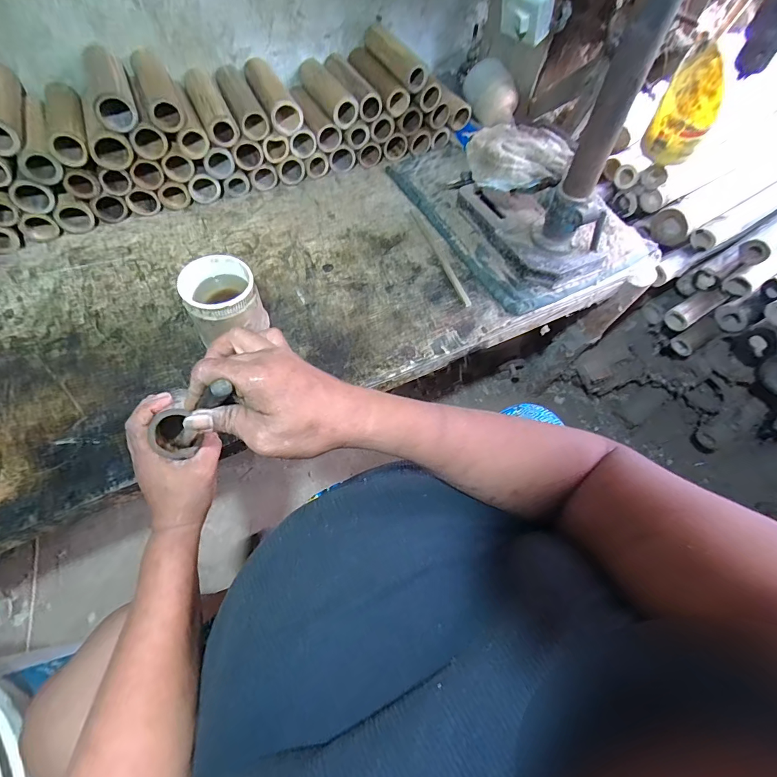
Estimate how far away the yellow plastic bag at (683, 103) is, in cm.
64.4
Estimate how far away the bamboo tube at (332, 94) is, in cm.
77.3
